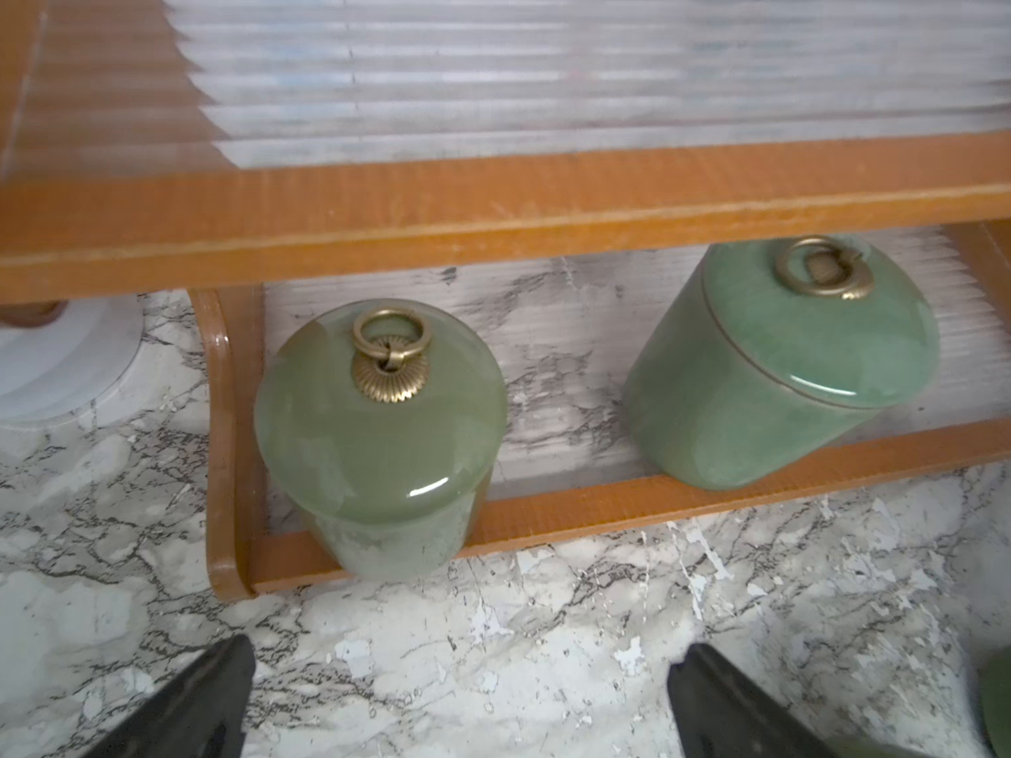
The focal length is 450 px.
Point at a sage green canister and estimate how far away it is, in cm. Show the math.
Location: (378, 413)
Opposite edges: (294, 502), (493, 358)
Size in pixels = √((493 − 294)² + (502 − 358)²) = 246 px
Physical size ≈ 6.9 cm
Distance = focal length × physical size ÷ size in pixels = 450 × 6.9 ÷ 246 = 12.6 cm
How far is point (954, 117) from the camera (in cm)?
11.8
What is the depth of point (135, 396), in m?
0.228
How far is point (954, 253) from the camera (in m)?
0.304
